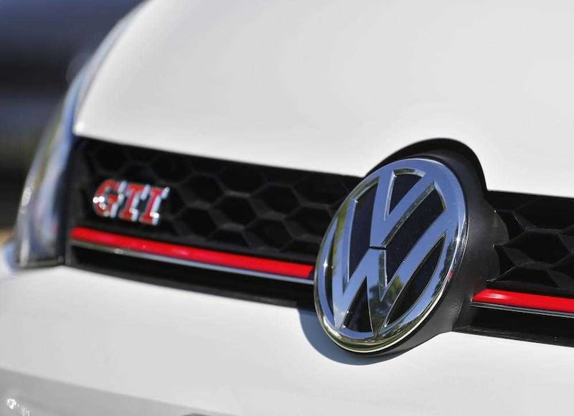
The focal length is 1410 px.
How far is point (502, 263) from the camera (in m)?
1.082
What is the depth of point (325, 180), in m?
1.171
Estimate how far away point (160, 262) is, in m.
1.228
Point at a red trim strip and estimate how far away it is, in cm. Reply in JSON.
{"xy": [192, 252], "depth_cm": 121.3}
